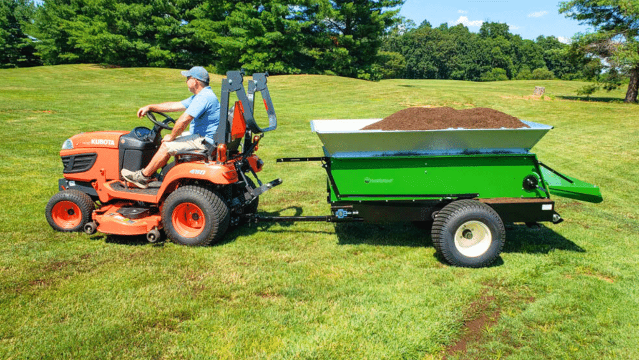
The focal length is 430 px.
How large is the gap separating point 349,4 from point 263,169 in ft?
92.7

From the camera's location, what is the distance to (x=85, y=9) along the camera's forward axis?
41.4 metres

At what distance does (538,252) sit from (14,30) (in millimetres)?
58111

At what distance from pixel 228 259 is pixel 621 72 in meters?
24.7

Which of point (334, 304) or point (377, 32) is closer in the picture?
point (334, 304)

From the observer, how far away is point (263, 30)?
3303cm

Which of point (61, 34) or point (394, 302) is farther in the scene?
point (61, 34)

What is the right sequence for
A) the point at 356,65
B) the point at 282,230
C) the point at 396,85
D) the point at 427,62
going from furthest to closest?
the point at 427,62 → the point at 356,65 → the point at 396,85 → the point at 282,230

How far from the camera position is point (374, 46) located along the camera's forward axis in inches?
1448

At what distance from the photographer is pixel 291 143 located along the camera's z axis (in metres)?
11.7

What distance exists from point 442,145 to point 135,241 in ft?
11.6

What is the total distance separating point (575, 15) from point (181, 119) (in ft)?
76.1

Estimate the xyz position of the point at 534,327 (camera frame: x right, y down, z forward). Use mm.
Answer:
(1670, 1142, 3328)

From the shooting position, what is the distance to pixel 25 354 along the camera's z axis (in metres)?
2.83

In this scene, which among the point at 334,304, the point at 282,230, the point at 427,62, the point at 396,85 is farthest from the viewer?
the point at 427,62

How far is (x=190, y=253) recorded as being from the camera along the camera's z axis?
4.51 m

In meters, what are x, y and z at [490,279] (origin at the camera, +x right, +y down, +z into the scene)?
(1.64, 0.95, 4.09)

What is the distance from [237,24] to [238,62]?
9.88 ft

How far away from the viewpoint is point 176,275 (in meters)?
4.02

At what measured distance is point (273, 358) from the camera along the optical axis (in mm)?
2869

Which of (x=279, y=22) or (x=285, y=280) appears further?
(x=279, y=22)

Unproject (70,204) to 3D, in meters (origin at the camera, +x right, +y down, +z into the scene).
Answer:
(-2.89, 0.28, 4.98)

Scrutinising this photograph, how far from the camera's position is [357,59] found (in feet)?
122
